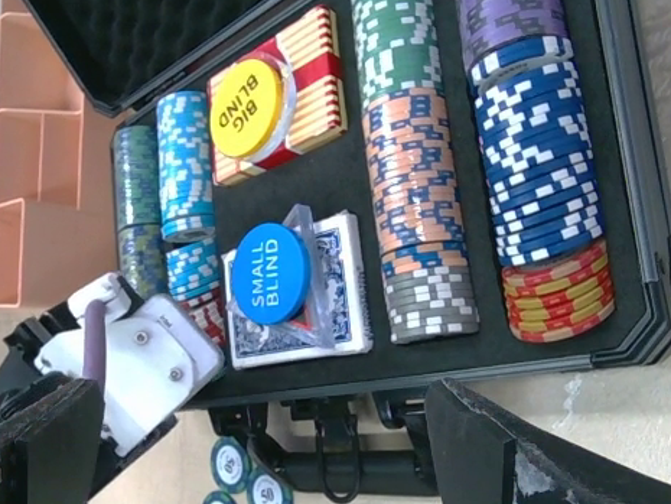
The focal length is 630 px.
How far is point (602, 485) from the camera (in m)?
0.08
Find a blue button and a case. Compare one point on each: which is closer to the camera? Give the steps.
Blue button: at (269, 279), depth ≈ 30.7 cm
Case: at (145, 31), depth ≈ 41.1 cm
Depths: 30.7 < 41.1
Closer: blue button
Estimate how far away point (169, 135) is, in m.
0.38
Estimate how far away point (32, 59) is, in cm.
53.7
